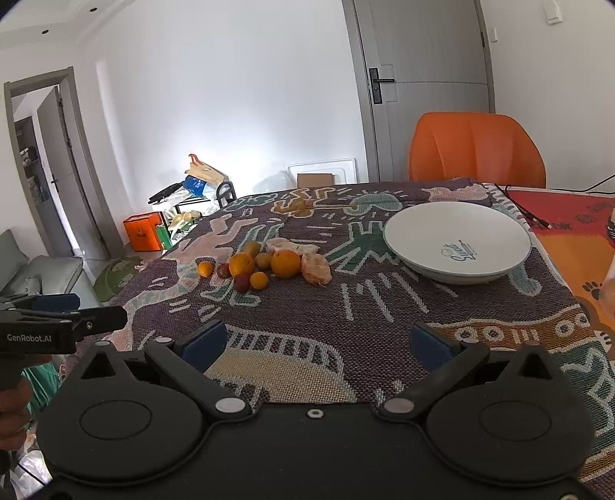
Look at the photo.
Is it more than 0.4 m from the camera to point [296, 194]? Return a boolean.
True
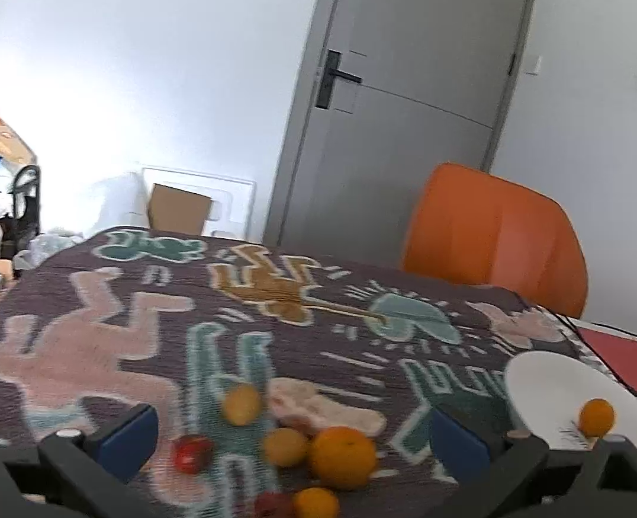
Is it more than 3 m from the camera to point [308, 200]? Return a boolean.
False
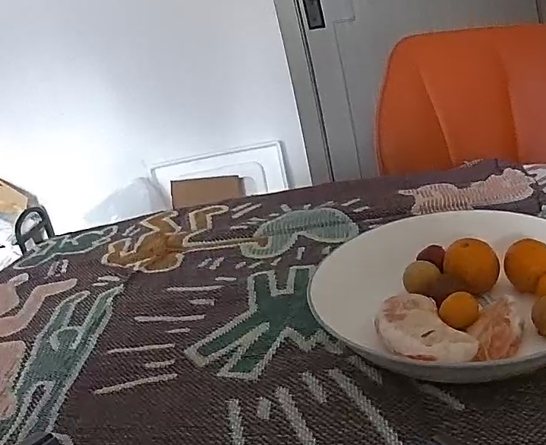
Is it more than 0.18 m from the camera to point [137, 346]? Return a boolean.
True
